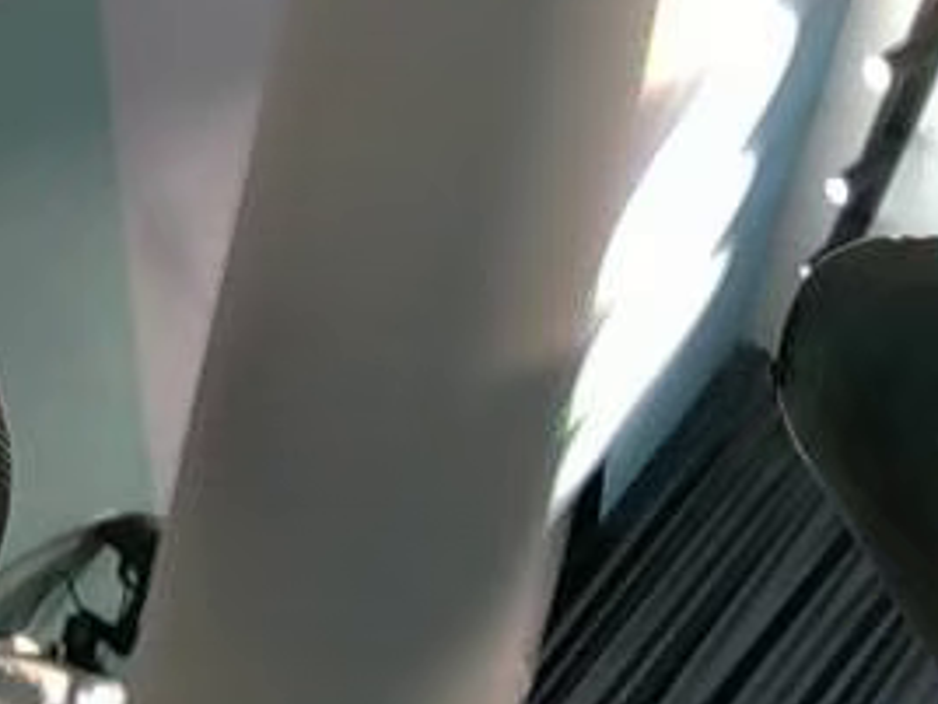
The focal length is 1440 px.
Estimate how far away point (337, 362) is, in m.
0.108
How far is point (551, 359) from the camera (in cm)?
10.9
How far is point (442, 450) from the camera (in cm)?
10.7
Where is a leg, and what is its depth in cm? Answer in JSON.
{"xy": [509, 40], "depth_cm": 10.7}
